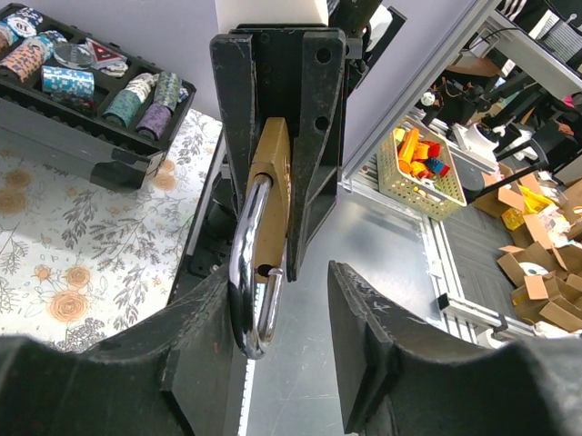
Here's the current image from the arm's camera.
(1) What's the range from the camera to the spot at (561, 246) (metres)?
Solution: Around 2.685 metres
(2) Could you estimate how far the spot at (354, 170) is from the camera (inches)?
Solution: Around 35.2 inches
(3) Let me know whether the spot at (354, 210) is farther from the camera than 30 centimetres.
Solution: Yes
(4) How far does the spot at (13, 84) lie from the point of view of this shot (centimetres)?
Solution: Around 56.3 centimetres
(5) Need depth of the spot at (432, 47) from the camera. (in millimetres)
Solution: Around 721 millimetres
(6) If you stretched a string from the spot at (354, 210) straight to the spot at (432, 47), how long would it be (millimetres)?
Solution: Around 350 millimetres
